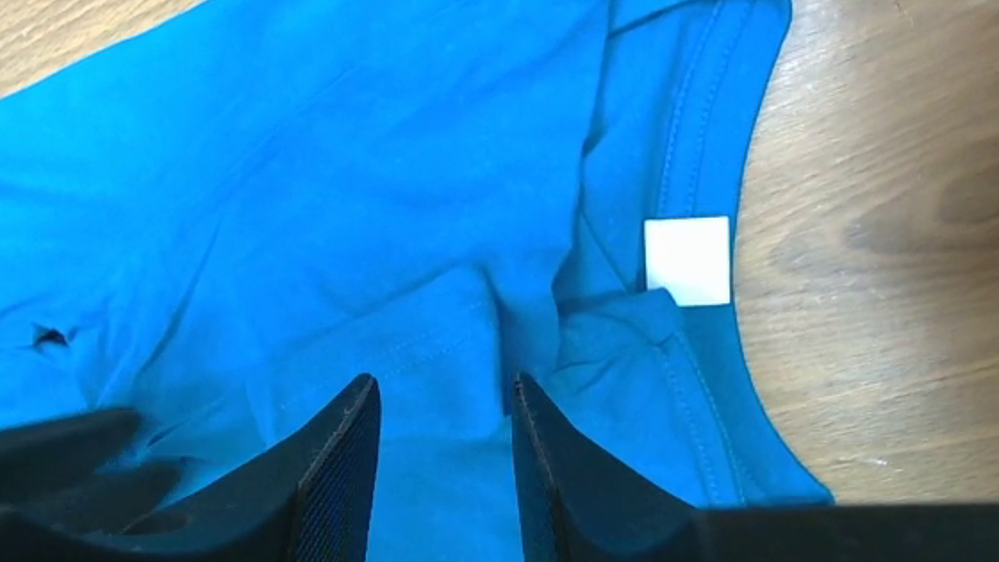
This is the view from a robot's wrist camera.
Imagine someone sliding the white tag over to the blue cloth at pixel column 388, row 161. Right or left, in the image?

left

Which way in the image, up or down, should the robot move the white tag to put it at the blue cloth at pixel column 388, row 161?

up

